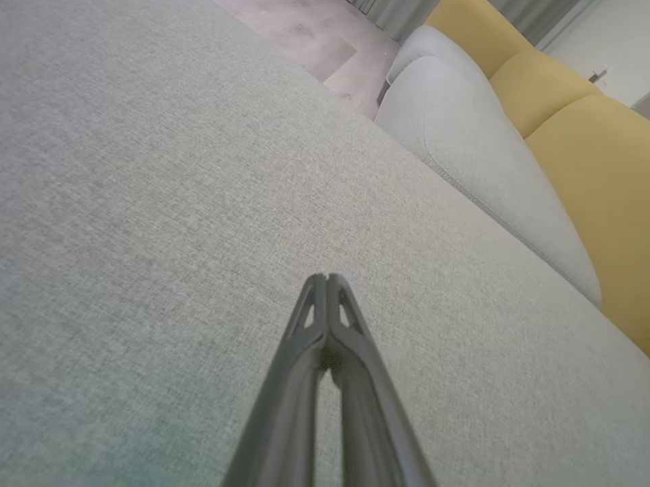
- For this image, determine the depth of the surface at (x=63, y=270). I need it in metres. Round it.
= 0.12
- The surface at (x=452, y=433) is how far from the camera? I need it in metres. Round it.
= 0.17
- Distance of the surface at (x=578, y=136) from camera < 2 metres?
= yes
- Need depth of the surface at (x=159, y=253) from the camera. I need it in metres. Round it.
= 0.14
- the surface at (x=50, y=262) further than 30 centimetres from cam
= no
